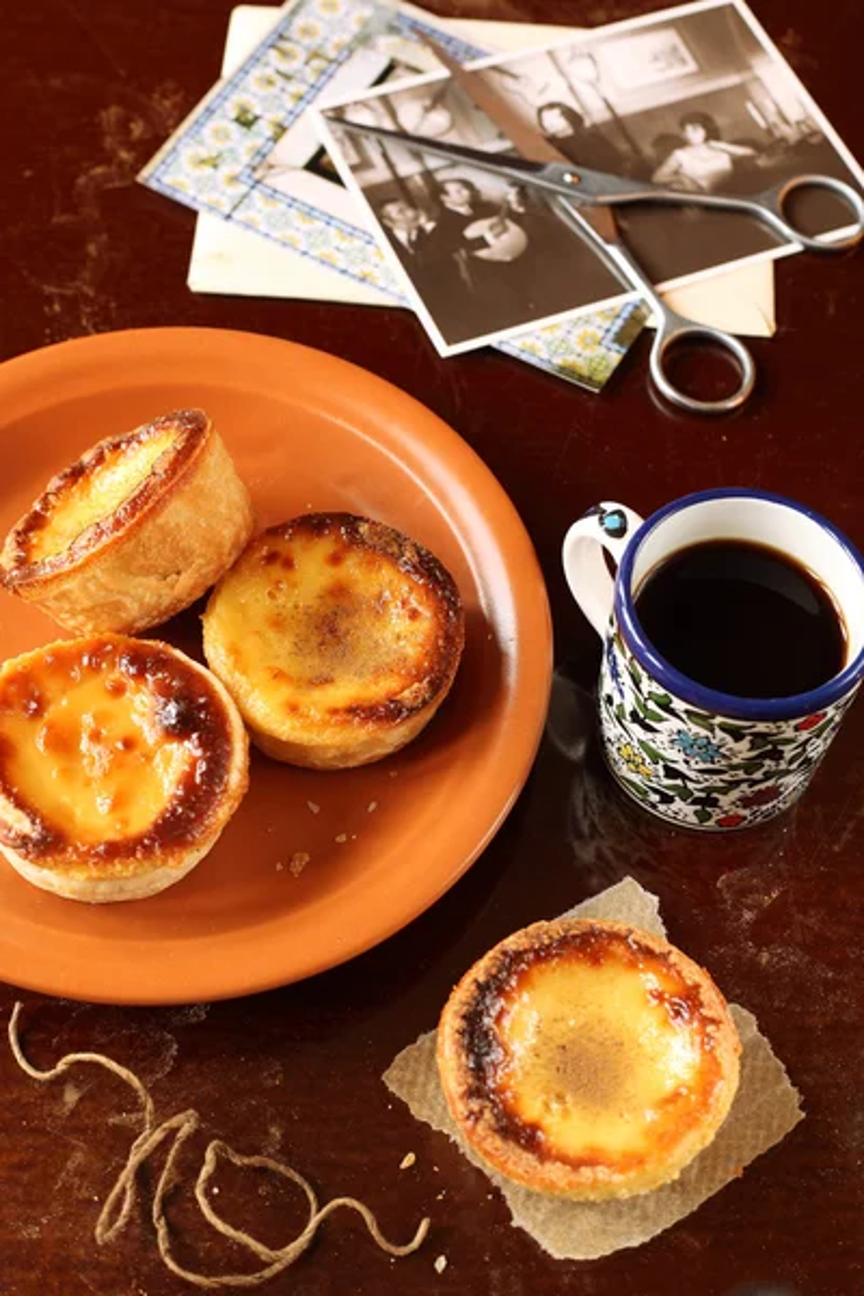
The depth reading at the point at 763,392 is 0.664 m.
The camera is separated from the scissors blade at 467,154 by 0.701 m.
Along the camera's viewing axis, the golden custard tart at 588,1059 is 0.516 m out.
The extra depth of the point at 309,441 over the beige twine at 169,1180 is 0.098 m.
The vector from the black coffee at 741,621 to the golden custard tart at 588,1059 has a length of 0.117 m.
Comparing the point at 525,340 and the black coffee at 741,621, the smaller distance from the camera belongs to the black coffee at 741,621.
